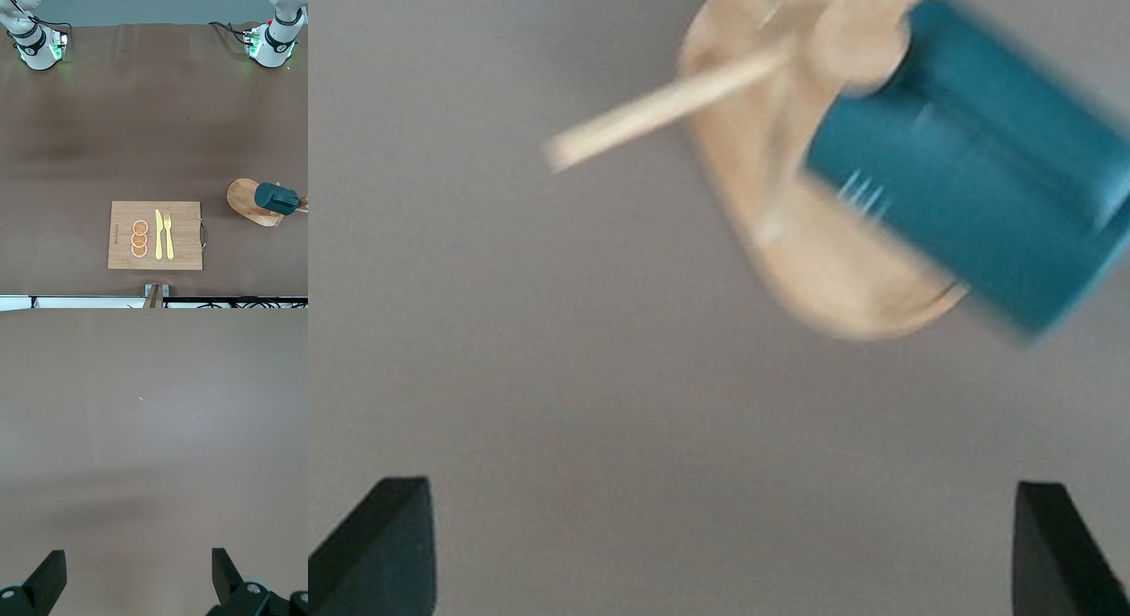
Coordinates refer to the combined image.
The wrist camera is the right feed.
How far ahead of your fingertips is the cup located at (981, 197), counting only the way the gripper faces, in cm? 13.6
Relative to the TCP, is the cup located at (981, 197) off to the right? yes
